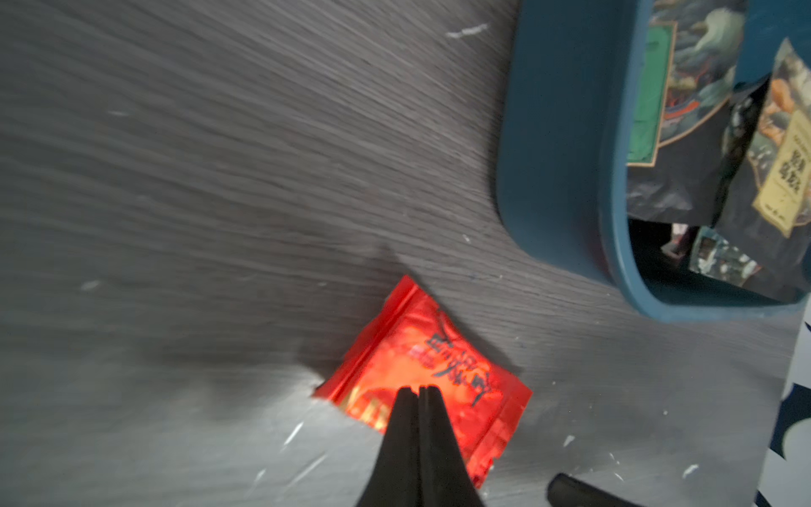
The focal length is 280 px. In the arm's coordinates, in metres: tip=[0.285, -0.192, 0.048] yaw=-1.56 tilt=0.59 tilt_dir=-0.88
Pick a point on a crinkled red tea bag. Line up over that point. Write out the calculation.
Crinkled red tea bag: at (409, 349)
Spot straight below the gripper: (387, 376)
Offset right in the image ~ 0.010 m
Offset up in the image ~ 0.008 m
Image right, in the arm's axes = (cos(yaw), sin(yaw)) = (cos(-1.56), sin(-1.56)) = (0.011, -1.000)
Image up, in the arm's axes = (-sin(yaw), cos(yaw)) = (1.000, 0.011)
Move = offset right * image right + offset up * image up = 0.010 * (0.011, -1.000) + 0.008 * (1.000, 0.011) = (0.008, -0.010) m
Target = tip + move = (0.285, -0.192) + (0.008, -0.010) = (0.293, -0.202) m
Distance to move = sqrt(0.008**2 + (-0.010)**2) = 0.013 m
Lined up before the move (within 0.02 m)? 0.013 < 0.02, so yes
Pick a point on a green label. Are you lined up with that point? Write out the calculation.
Green label: at (643, 146)
Spot straight below the gripper: (387, 376)
Offset right in the image ~ 0.096 m
Offset up in the image ~ 0.084 m
Image right, in the arm's axes = (cos(yaw), sin(yaw)) = (cos(-1.56), sin(-1.56)) = (0.011, -1.000)
Image up, in the arm's axes = (-sin(yaw), cos(yaw)) = (1.000, 0.011)
Move = offset right * image right + offset up * image up = 0.096 * (0.011, -1.000) + 0.084 * (1.000, 0.011) = (0.085, -0.095) m
Target = tip + move = (0.285, -0.192) + (0.085, -0.095) = (0.370, -0.287) m
Distance to move = sqrt(0.085**2 + (-0.095)**2) = 0.127 m
Lined up (within 0.02 m)? 0.127 >= 0.02, so no
